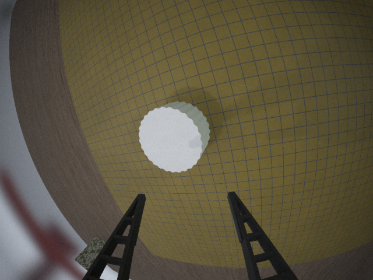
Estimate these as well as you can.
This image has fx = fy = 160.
> For the spot at (80, 198) and the cap at pixel (174, 136), how much farther from the camera is the first?
172 cm
> Depth of the spot at (172, 64) from the viewer?
13 cm
> Is the spot at (77, 55) less than 9 cm out from the lens? Answer yes or no.
no
> Range to the spot at (224, 104)?
13 cm
> Who's farther from the camera here, the spot at (331, 73) or the spot at (112, 223)?
the spot at (112, 223)
> How far are the spot at (292, 55) and the cap at pixel (174, 136) from each other?
12 cm
